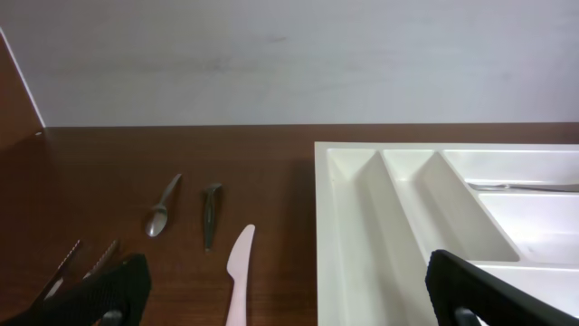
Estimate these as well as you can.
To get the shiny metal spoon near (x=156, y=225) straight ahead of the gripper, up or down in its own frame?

down

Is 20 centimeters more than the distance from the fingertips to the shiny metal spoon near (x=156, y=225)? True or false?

false

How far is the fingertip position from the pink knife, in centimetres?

23 centimeters

